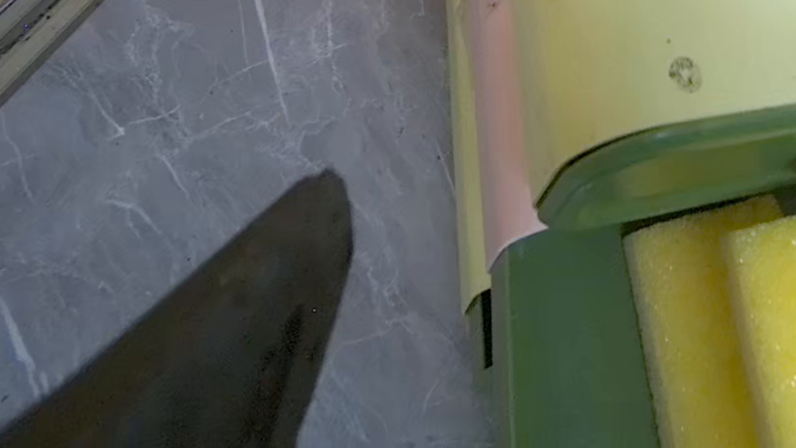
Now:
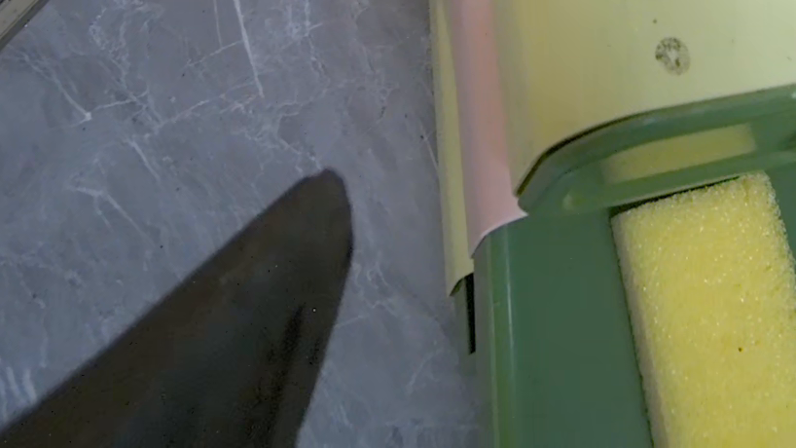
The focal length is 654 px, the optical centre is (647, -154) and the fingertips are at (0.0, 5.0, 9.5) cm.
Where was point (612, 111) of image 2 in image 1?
[627, 125]
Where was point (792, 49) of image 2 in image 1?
out of view
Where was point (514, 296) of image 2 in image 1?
[529, 309]
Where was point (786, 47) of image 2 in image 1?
[793, 67]
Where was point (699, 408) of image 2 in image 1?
[709, 426]
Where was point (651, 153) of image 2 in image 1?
[663, 168]
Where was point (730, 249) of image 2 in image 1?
[739, 270]
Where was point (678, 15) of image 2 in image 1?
[691, 35]
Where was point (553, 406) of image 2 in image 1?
[566, 421]
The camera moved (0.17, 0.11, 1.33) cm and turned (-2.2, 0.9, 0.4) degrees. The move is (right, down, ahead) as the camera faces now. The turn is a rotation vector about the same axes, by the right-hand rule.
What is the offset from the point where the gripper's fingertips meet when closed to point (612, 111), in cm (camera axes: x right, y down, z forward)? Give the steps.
In image 1: (627, 125)
Lens distortion: small, but non-square pixels can throw off triangulation
Depth by eye ≈ 15.5 cm
Right of the camera ≈ -0.8 cm
Down from the camera ≈ 5.9 cm
Offset = (right, down, depth) − fingertips = (-0.8, 5.9, 15.5) − (0.0, 5.0, 9.5) = (-0.8, 0.9, 6.0) cm
If I closed now, would that point be between the fingertips? no
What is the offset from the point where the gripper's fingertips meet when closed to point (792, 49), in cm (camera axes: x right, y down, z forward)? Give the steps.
In image 1: out of view, so can't triangulate
Depth by eye ≈ 18.2 cm
Right of the camera ≈ 4.1 cm
Down from the camera ≈ 5.3 cm
Offset = (right, down, depth) − fingertips = (4.1, 5.3, 18.2) − (0.0, 5.0, 9.5) = (4.1, 0.3, 8.7) cm
If I closed now, would that point be between the fingertips? no
